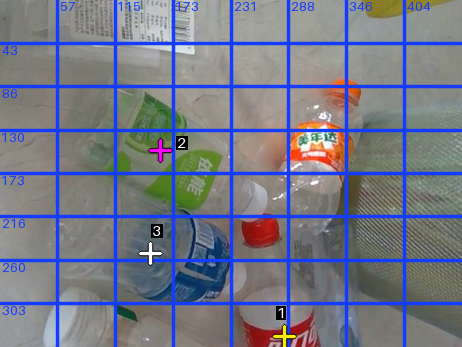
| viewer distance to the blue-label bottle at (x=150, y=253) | 23 centimeters. |
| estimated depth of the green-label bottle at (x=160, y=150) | 25 centimeters. |
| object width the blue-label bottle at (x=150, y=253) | 6 centimeters. |
